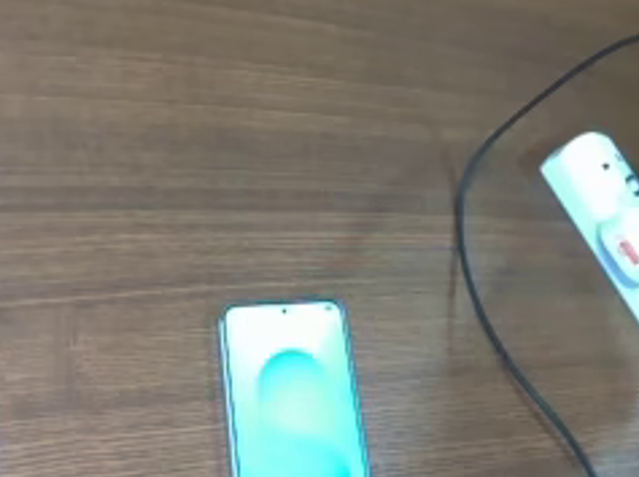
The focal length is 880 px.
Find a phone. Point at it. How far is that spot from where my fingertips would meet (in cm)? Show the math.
Where the fingertips would meet: at (411, 422), depth ≈ 9.5 cm
Phone: at (297, 437), depth ≈ 44.3 cm
Forward = object depth - fingertip depth = 44.3 - 9.5 = 34.8 cm
Right of the fingertips ≈ -6.1 cm
Down from the fingertips ≈ 13.1 cm
Distance = sqrt(forward^2 + right^2 + down^2) = sqrt(34.8^2 + (-6.1)^2 + 13.1^2) = 37.7 cm
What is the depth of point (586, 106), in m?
0.686
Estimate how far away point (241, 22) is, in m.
0.554
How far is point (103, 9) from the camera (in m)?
0.509
